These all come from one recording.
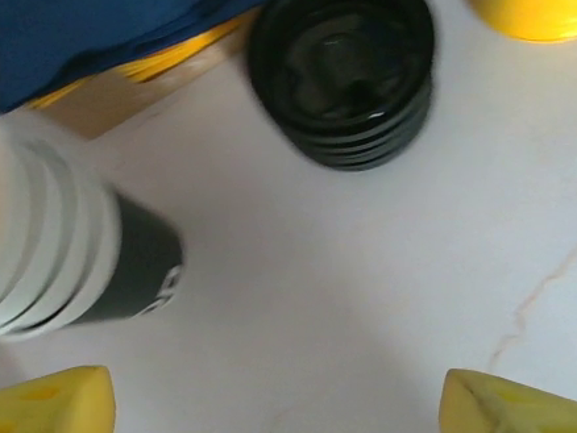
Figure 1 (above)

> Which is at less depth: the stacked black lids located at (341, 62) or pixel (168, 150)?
the stacked black lids located at (341, 62)
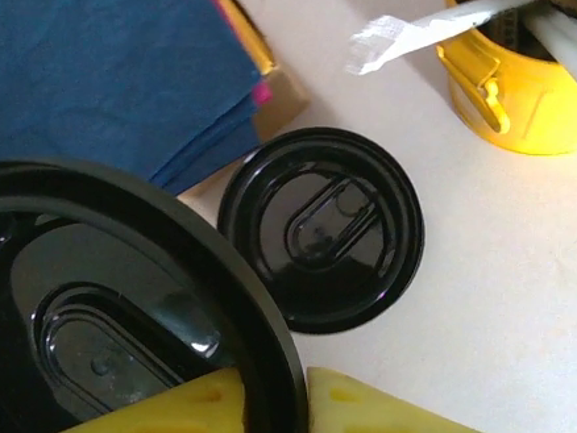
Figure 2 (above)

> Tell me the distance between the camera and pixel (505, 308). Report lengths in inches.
about 10.1 inches
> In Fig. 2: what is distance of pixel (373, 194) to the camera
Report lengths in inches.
about 8.8 inches
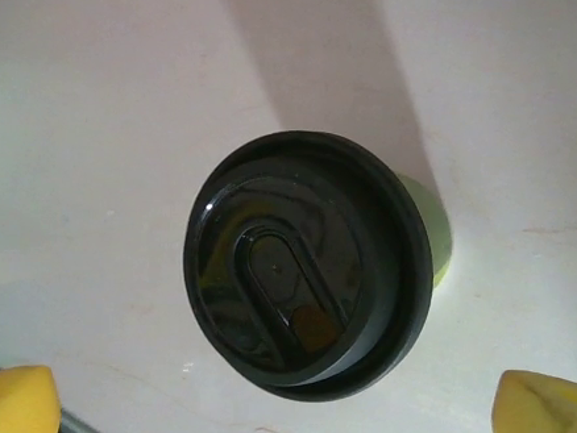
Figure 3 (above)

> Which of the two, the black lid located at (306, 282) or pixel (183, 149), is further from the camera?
pixel (183, 149)
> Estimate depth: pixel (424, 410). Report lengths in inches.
about 10.4 inches
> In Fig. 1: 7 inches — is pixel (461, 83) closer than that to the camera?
no
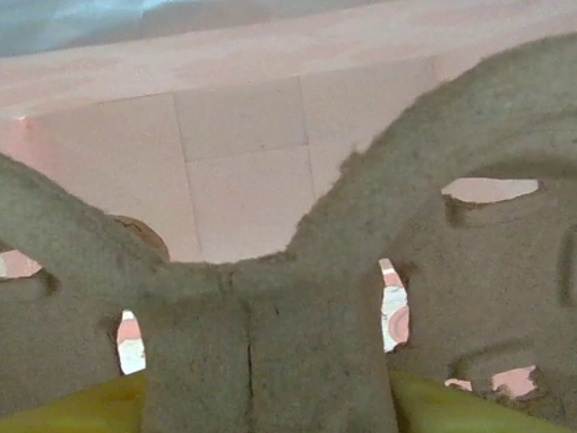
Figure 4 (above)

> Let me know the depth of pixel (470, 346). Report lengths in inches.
about 4.1 inches
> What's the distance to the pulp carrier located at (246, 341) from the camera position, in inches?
about 2.6 inches
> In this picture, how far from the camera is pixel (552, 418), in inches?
about 4.2 inches
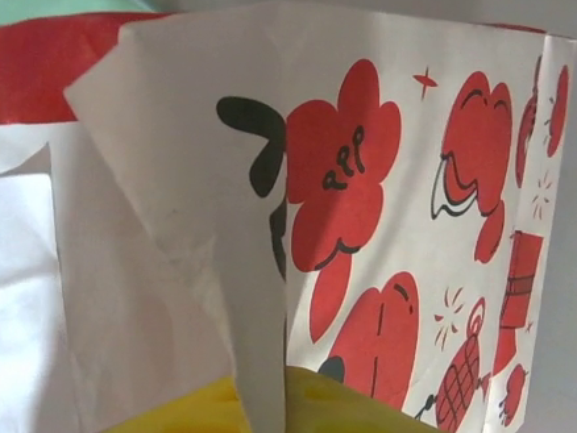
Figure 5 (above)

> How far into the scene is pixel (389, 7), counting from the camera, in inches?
about 16.8 inches
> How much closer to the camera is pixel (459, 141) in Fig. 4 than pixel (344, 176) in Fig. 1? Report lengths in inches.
9.3 inches
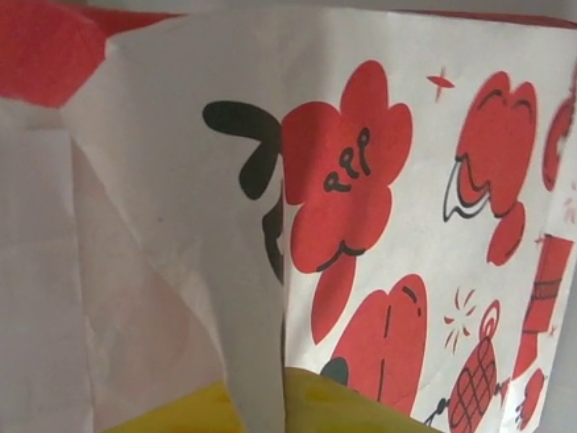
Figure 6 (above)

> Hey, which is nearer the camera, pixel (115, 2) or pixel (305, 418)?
pixel (305, 418)
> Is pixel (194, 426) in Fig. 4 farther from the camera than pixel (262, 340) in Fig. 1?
no
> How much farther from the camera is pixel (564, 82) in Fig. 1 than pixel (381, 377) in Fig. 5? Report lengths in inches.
4.8 inches
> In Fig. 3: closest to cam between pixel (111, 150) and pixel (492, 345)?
pixel (492, 345)
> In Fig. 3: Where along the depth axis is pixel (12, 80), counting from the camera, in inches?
about 16.2 inches
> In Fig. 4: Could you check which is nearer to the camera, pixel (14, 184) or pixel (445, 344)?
pixel (14, 184)
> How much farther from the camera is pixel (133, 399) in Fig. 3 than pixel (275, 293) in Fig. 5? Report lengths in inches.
11.2 inches
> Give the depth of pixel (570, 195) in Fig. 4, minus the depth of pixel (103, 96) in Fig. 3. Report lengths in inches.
-10.4 inches
